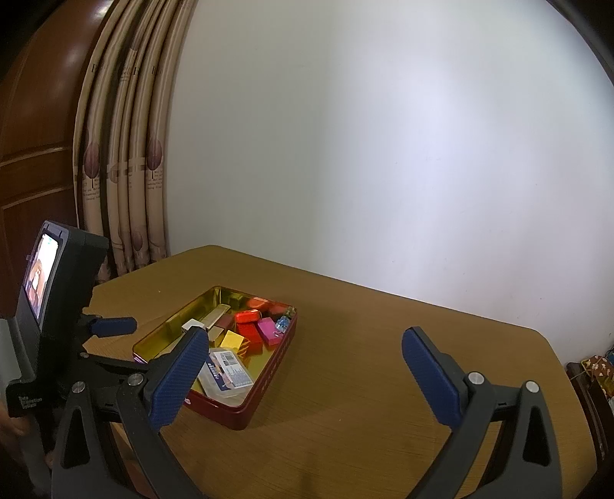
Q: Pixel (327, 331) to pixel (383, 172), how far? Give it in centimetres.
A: About 40cm
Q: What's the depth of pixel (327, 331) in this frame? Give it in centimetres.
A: About 44cm
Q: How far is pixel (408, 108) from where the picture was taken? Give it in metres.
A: About 0.46m
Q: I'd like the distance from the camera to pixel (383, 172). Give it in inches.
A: About 21in
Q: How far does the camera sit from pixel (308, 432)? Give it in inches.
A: About 9in
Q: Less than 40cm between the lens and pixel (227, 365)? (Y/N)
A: Y
